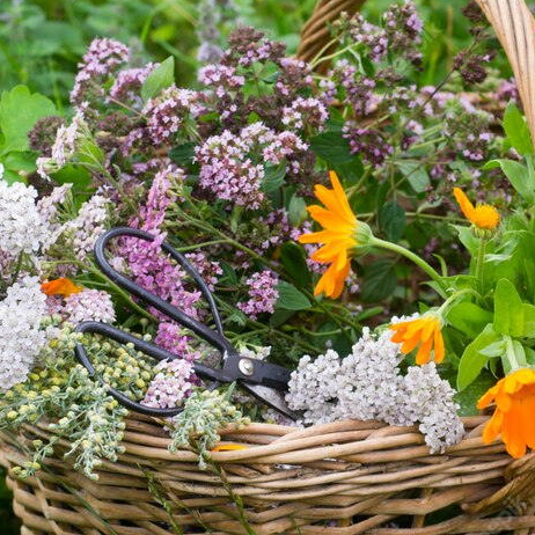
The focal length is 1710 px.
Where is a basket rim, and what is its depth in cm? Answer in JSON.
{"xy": [411, 442], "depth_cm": 78.6}
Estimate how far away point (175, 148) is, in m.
0.868
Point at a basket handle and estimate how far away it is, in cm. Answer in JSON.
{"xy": [530, 93], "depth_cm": 78.9}
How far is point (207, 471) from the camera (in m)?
0.787
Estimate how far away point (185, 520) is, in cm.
80.8
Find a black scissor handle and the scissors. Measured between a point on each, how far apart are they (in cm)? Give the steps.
Black scissor handle: pixel (161, 302), depth ≈ 81.1 cm
Scissors: pixel (215, 336), depth ≈ 81.5 cm
Difference in the image plane ≈ 3.0 cm
Depth difference = 81.5 − 81.1 = 0.4 cm
Distance = √(difference in the image plane² + depth difference²) = √(3.0² + 0.4²) = 3.0 cm
